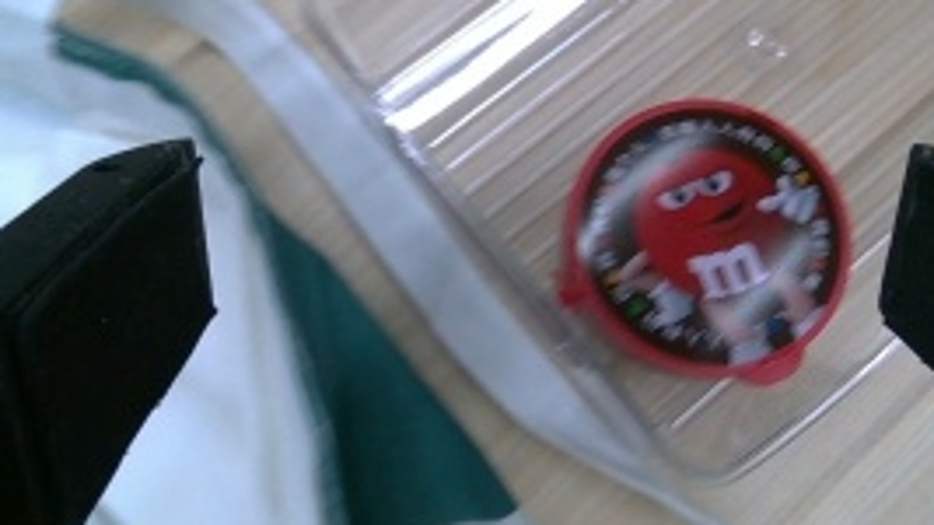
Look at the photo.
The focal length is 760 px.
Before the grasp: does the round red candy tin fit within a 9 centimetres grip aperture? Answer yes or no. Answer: yes
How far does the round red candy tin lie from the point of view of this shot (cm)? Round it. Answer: 18 centimetres
